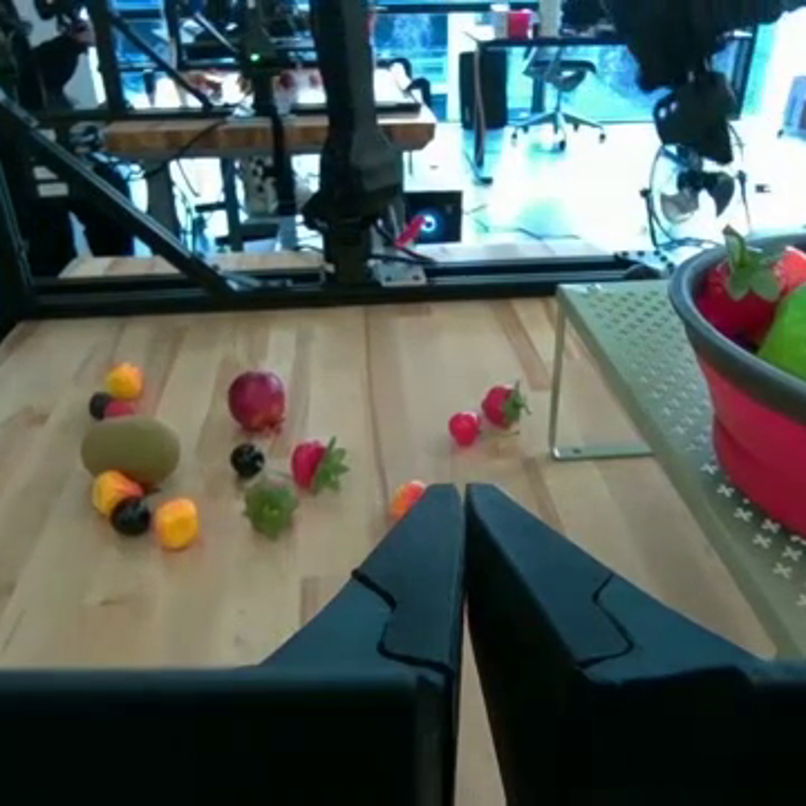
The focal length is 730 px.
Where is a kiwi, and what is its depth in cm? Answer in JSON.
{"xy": [130, 444], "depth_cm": 51.4}
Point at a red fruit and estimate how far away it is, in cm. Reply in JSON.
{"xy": [256, 392], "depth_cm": 58.2}
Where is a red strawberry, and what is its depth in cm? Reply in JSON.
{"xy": [504, 404], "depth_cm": 59.1}
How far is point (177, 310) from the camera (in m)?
0.79
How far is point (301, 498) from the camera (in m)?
0.52
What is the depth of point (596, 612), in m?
0.07
